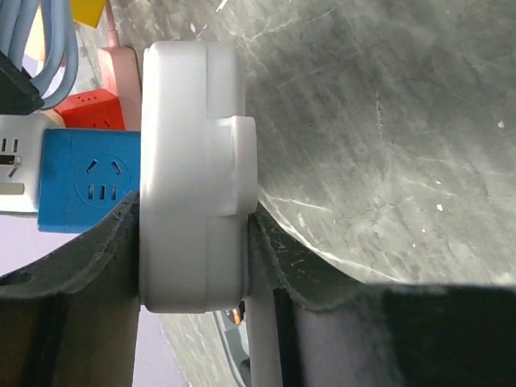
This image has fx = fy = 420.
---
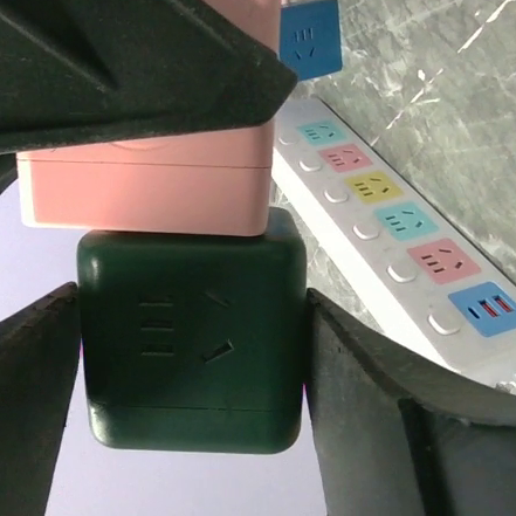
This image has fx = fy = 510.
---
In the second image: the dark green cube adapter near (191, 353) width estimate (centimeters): 5.5
